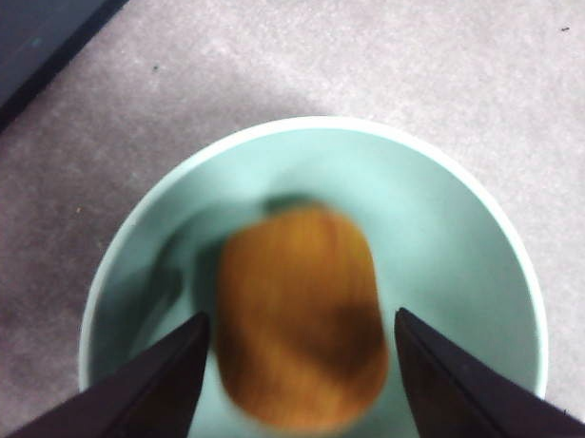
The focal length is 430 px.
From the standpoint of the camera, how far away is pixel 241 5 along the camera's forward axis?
0.569 feet

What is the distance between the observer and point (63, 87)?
0.161 m

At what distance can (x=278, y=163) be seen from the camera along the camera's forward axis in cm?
13.1

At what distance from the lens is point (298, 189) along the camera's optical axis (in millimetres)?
148

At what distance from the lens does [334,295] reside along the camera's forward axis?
12.0cm

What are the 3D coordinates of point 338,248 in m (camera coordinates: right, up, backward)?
(0.013, -0.009, -0.125)

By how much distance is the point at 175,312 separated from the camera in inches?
5.73

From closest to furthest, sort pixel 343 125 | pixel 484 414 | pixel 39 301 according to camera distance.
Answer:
pixel 484 414 < pixel 343 125 < pixel 39 301

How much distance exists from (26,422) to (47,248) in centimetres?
6.0

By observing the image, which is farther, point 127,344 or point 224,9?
point 224,9

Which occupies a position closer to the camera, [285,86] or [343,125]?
[343,125]

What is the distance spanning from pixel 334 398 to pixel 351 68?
0.127m

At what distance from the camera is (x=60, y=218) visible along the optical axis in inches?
6.18

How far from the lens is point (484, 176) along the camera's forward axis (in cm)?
18.2

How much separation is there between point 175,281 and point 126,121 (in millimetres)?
65

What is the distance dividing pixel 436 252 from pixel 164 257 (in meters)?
0.088

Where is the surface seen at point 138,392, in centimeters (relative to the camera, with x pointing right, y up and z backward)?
(-2.9, -3.3, -8.2)

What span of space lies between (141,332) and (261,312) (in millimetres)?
38

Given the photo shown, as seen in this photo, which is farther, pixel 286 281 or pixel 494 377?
pixel 286 281

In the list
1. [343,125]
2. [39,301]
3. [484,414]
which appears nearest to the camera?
[484,414]

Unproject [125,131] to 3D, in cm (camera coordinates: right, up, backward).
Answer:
(-6.2, 3.3, -16.3)

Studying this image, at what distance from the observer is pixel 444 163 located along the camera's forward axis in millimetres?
120

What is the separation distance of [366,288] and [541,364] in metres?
0.052
